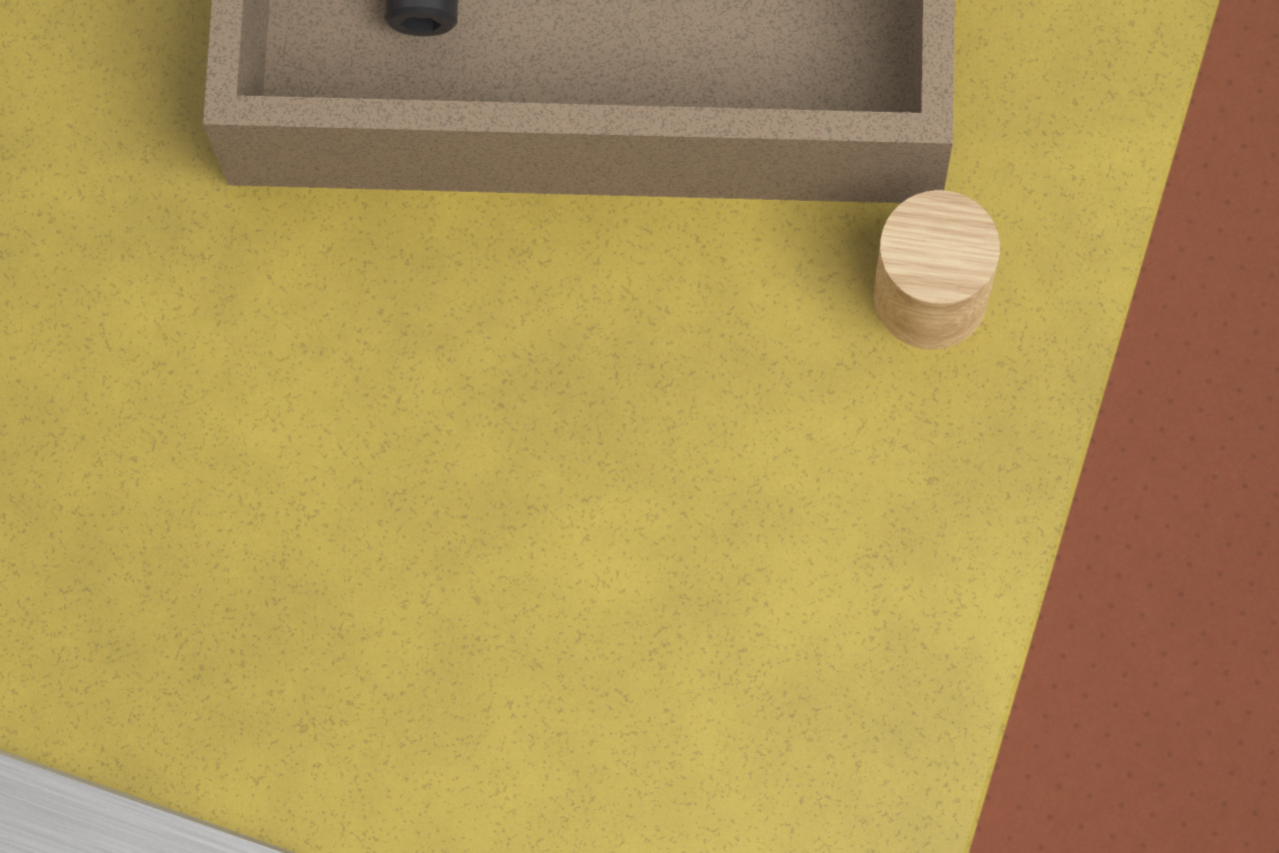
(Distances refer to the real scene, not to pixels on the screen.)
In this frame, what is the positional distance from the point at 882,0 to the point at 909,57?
28 millimetres

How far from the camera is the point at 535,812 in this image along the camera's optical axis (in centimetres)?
142.1

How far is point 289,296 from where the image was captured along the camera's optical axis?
148.0cm

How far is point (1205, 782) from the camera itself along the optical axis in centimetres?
236.0

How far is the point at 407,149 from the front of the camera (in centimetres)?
144.2

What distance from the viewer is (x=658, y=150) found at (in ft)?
4.698

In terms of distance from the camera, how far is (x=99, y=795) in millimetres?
1415

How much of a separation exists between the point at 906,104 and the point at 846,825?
0.306 metres

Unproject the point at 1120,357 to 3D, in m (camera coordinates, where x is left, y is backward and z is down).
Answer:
(-0.331, -2.438, -0.048)

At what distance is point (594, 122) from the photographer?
141.8 centimetres

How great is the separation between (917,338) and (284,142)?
10.66 inches

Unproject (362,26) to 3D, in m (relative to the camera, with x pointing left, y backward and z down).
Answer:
(0.118, -1.508, -0.170)

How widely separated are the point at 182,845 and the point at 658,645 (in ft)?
0.679

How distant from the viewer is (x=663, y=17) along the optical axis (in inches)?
59.28

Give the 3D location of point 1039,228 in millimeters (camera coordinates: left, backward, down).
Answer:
(-167, -1480, -83)

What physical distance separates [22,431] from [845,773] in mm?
368

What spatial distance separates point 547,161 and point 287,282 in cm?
12.4

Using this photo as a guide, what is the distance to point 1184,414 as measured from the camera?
242.7 centimetres
